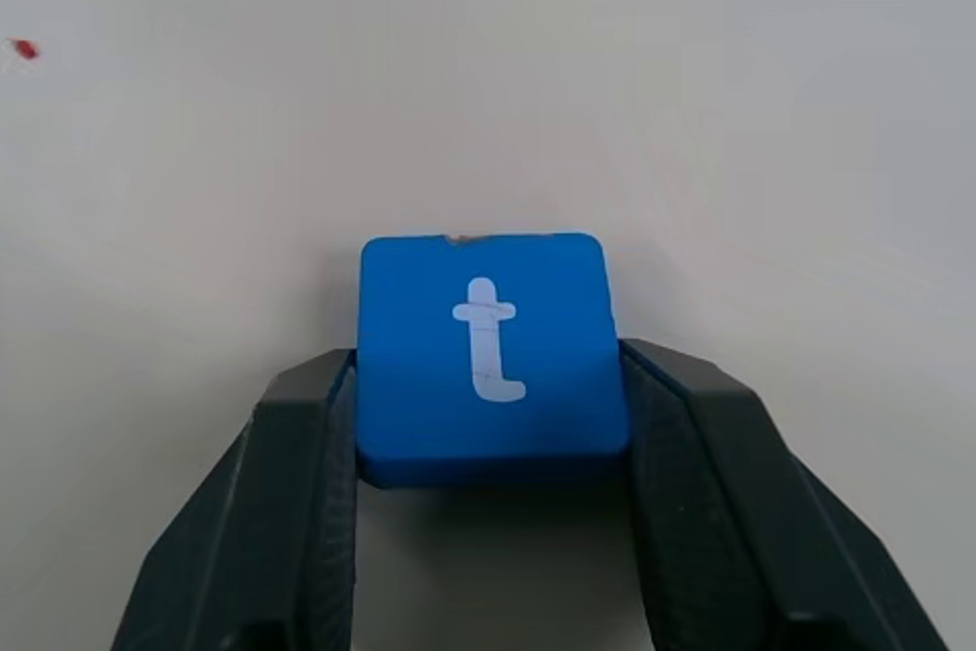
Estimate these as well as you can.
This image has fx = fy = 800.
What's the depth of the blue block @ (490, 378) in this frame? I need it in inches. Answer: 3.7 in.
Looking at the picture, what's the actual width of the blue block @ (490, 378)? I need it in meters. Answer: 0.031 m.
